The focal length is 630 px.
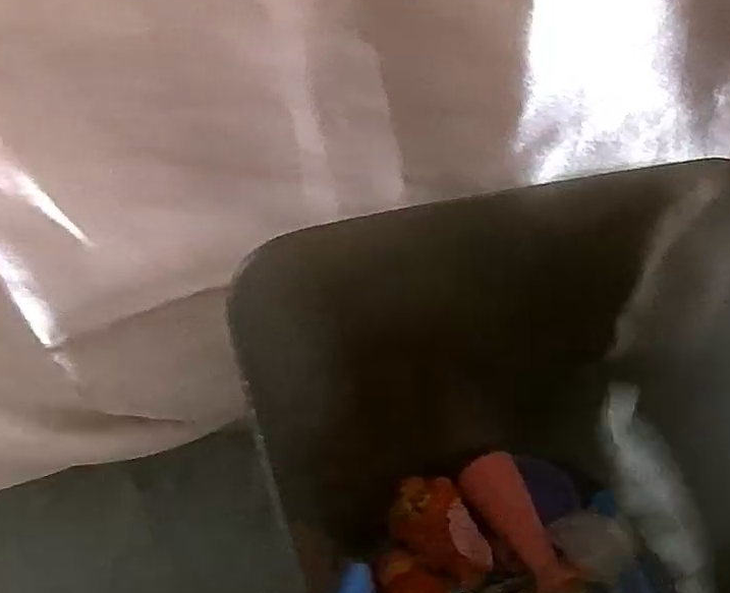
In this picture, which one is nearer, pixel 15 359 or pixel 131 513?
pixel 15 359

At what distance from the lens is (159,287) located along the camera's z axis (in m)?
0.197

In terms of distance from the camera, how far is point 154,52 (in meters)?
0.140

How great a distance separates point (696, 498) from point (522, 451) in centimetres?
10.5

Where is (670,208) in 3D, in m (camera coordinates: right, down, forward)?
(0.110, -0.036, 0.211)

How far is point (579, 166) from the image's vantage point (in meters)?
0.192

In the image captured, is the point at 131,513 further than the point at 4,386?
Yes

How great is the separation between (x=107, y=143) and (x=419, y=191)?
0.094 metres

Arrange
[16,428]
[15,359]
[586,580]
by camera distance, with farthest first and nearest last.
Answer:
1. [586,580]
2. [16,428]
3. [15,359]

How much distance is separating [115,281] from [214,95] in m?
0.071

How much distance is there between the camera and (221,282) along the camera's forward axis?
0.202 meters

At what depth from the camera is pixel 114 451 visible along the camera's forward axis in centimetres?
25.5

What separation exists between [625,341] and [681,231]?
7.4cm

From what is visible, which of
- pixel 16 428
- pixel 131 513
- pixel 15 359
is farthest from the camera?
pixel 131 513

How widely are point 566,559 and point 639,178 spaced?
20.2 centimetres

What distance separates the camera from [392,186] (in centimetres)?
18.8

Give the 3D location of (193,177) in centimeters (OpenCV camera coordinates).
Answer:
(-4.9, -3.5, 17.3)

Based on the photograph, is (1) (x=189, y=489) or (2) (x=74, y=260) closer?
(2) (x=74, y=260)

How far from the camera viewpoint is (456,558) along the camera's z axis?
0.288m

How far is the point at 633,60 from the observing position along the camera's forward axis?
0.161 meters

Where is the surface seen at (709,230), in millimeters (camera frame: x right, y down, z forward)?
(128, -30, 213)

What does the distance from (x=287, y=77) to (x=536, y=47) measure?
0.064 metres

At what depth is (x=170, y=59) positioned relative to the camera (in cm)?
14.3
